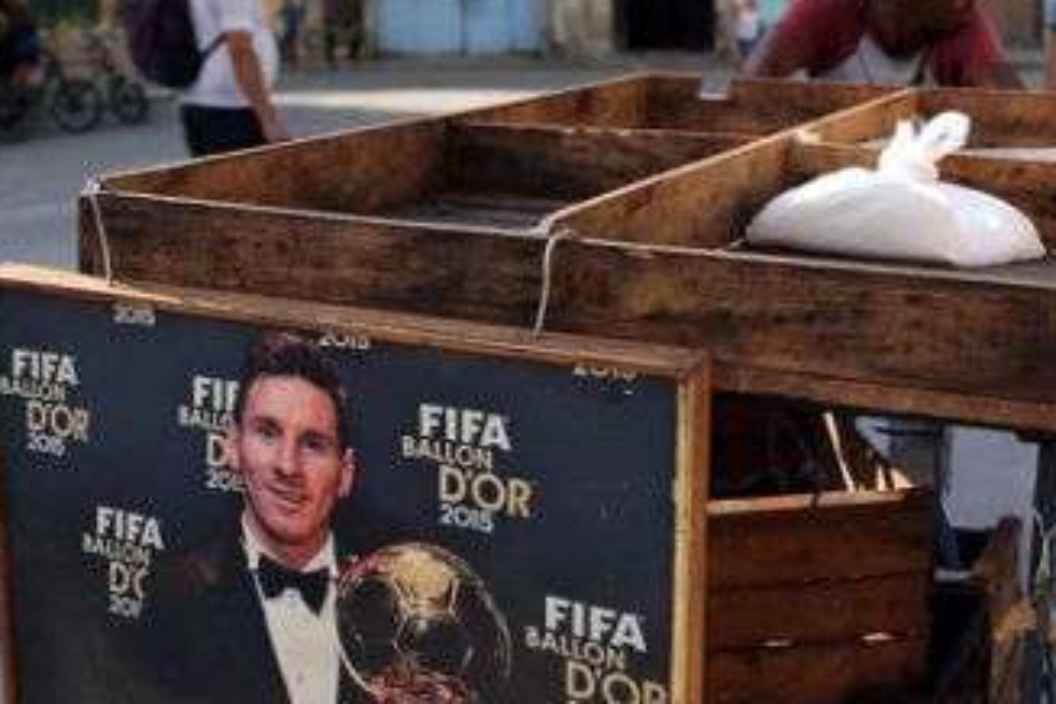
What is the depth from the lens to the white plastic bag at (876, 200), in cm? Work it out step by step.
Edge pixels: (745, 228), (1044, 256)
Physical size across the line of sight ≈ 38.1 cm
Apparent size = √((1044 − 745)² + (256 − 228)²) = 300 px
Focal length ≈ 1620 px
Distance = focal length × physical size ÷ apparent size = 1620 × 38.1 ÷ 300 = 205.7 cm
